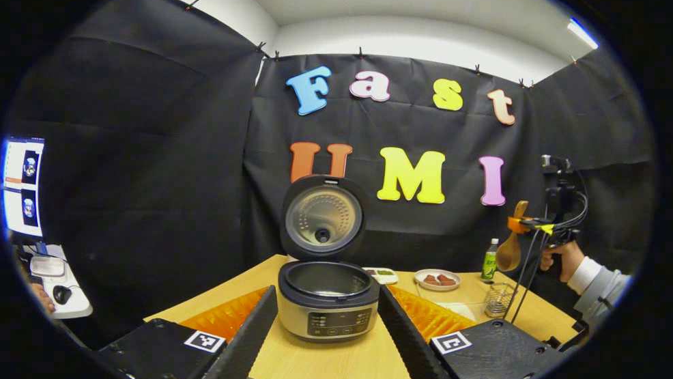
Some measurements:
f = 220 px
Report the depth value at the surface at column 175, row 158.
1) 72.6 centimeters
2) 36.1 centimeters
1
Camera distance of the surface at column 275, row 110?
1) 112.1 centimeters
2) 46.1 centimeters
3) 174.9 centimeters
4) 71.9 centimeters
1
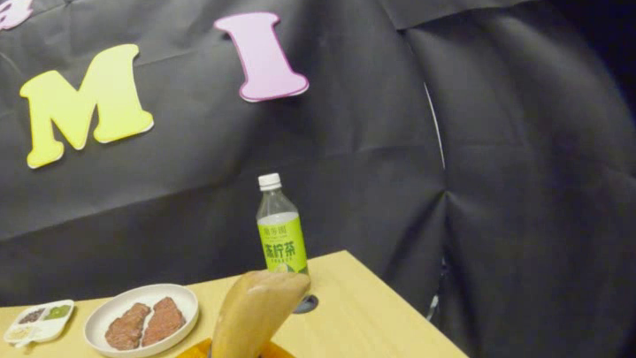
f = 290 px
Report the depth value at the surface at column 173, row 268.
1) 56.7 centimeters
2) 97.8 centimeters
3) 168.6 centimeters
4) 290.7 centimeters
1
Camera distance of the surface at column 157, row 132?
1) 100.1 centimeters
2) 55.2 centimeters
2
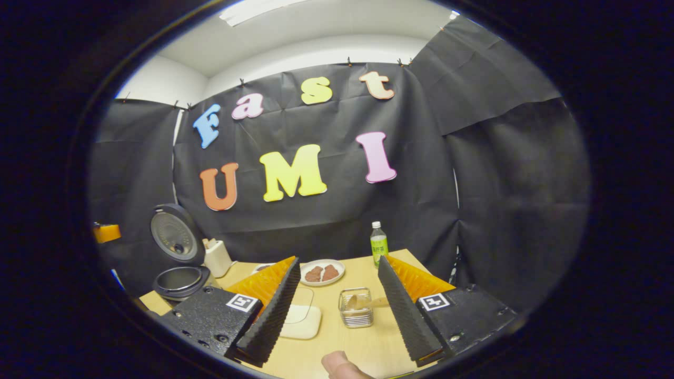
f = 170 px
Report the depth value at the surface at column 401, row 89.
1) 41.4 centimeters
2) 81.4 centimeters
2
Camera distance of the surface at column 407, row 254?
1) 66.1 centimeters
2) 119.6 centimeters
1
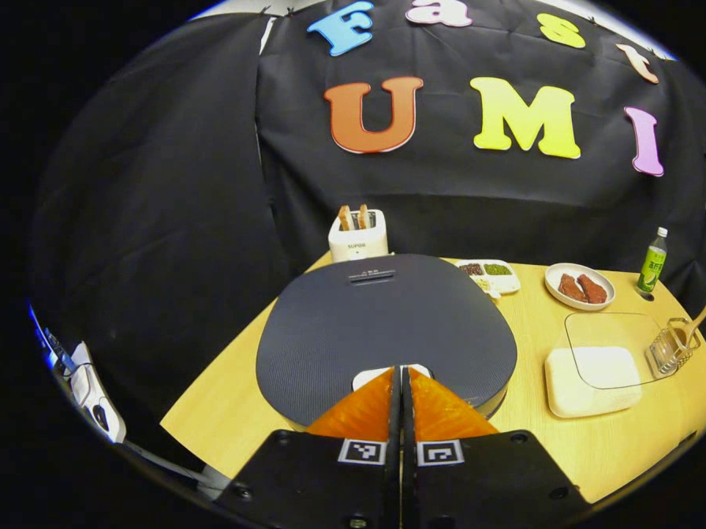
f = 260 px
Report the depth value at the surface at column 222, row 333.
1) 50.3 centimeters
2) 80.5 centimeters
2
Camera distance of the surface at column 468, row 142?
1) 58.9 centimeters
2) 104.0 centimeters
1
